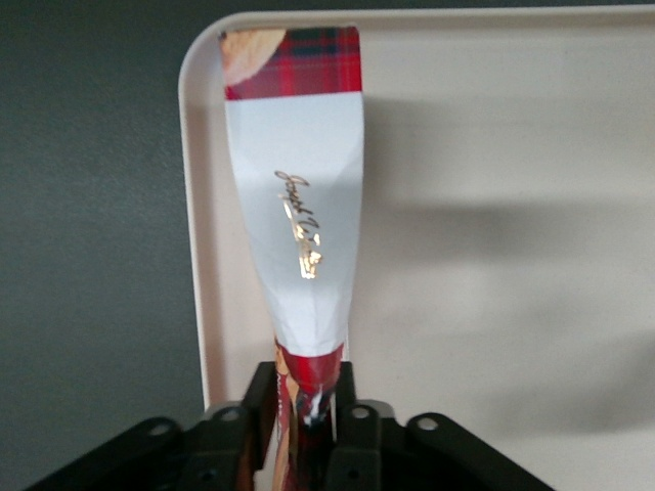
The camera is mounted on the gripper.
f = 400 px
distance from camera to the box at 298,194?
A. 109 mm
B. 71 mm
A
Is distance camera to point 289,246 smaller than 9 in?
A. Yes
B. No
A
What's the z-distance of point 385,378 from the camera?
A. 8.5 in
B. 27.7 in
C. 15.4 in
A
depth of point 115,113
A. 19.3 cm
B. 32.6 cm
A
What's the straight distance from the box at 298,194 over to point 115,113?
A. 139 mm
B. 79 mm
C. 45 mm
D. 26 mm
A
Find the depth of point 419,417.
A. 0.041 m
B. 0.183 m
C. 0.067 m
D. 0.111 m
D
